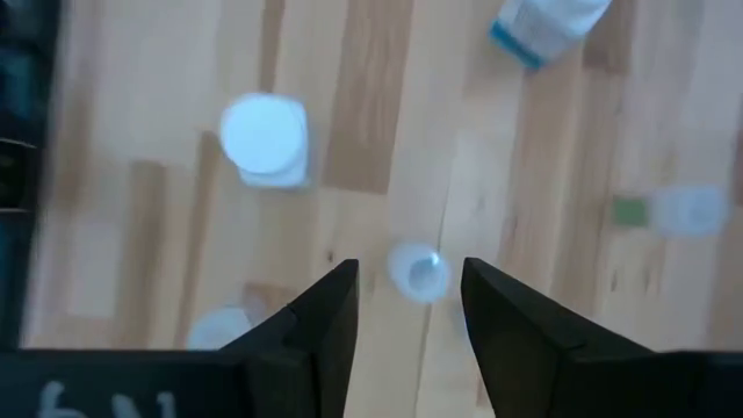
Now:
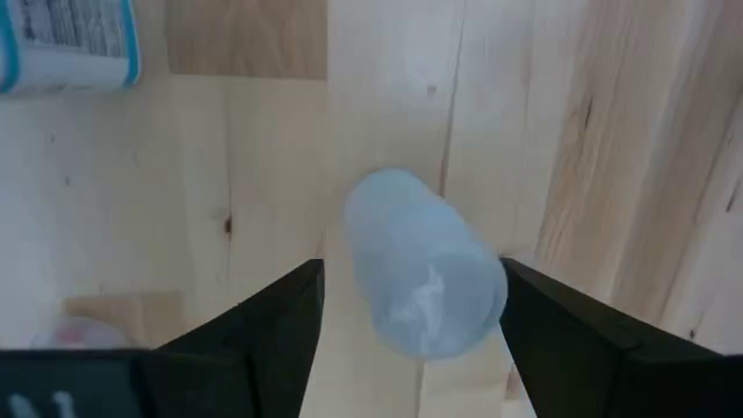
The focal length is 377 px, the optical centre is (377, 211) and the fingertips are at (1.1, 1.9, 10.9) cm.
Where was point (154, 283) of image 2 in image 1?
[287, 281]
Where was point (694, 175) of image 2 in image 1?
[586, 265]
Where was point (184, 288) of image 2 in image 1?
[299, 285]
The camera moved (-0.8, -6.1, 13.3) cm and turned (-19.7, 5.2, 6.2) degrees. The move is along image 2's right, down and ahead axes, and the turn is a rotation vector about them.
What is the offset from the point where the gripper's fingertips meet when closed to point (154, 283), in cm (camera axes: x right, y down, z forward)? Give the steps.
In image 1: (287, 281)
Lens distortion: small
Without the rotation = (287, 281) rotated by (19.7, -5.2, -6.2) degrees = (252, 162)
Shift in y = 162 - 283 = -121 px
Pixels from centre = 162 - 211 = -49 px
Depth = (focal length × move down - pixels from centre × move ahead) / shift = (377 × (-6.1) - (-49) × 13.3) / (-121) = (-2299.7 - (-651.7)) / (-121) = -1648 / (-121) = 13.6 cm
Right of the camera = (x - centre x) × depth / focal length = (154 - 377) × 13.6 / 377 = -8.0 cm
Down from the camera = (y - centre y) × depth / focal length = (283 - 211) × 13.6 / 377 = 2.6 cm
Offset = (right, down, depth) - fingertips = (-8.0, 2.6, 13.6) - (1.1, 1.9, 10.9) = (-9.1, 0.7, 2.7) cm
Between the fingers? no
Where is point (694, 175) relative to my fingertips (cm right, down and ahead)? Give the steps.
In image 1: (586, 265)
Lens distortion: small
Without the rotation = (586, 265) rotated by (19.7, -5.2, -6.2) degrees = (544, 114)
Shift in x = 544 - 694 = -150 px
Pixels from centre = 544 - 377 = 167 px
Depth = (focal length × move right - pixels from centre × move ahead) / shift = (377 × (-0.8) - 167 × 13.3) / (-150) = (-301.6 - 2221.1) / (-150) = -2522.7 / (-150) = 16.8 cm
Right of the camera ≈ 14.3 cm
Down from the camera ≈ -1.6 cm
Offset = (right, down, depth) - fingertips = (14.3, -1.6, 16.8) - (1.1, 1.9, 10.9) = (13.2, -3.5, 5.9) cm
Between the fingers? no
